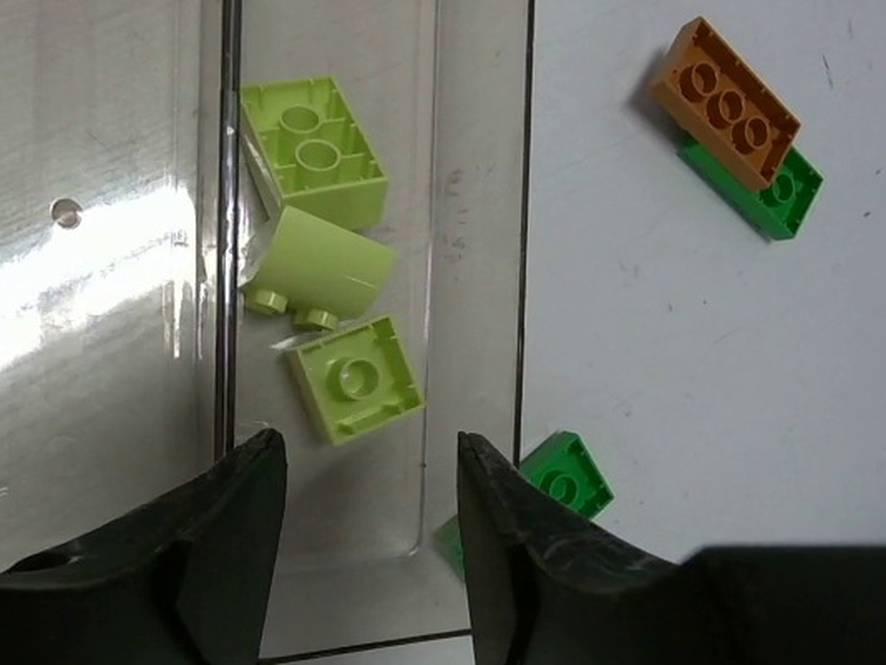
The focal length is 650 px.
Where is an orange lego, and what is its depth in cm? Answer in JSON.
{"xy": [709, 90], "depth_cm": 24.6}
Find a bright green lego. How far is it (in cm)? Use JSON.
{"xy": [311, 156], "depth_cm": 18.7}
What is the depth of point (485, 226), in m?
0.238
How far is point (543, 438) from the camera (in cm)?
25.1
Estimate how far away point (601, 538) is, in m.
0.086
